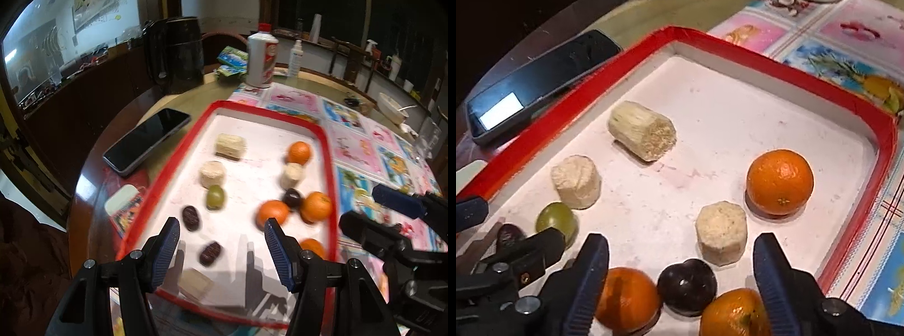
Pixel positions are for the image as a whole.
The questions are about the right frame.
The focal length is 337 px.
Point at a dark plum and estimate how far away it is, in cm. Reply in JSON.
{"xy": [687, 286], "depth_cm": 14.5}
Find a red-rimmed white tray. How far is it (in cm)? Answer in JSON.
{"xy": [874, 180], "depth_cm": 17.4}
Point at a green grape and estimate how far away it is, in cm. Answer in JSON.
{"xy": [556, 218], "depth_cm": 18.1}
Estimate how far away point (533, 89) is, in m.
0.29
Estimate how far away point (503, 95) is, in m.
0.29
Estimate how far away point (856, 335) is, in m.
0.06
